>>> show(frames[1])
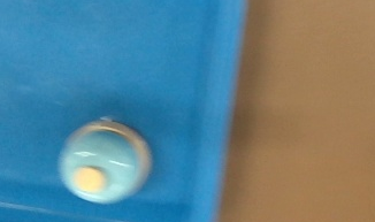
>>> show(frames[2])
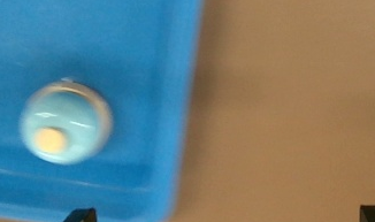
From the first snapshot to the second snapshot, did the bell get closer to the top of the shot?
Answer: Yes
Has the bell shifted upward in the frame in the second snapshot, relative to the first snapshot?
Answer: Yes
